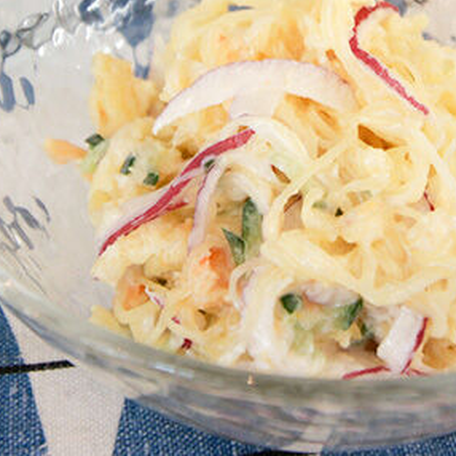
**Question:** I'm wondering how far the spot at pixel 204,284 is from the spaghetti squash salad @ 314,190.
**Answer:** Approximately 2.8 centimeters.

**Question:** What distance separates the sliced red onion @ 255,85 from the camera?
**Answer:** Approximately 27.9 centimeters.

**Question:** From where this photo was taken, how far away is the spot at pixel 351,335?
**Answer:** Approximately 25.9 centimeters.

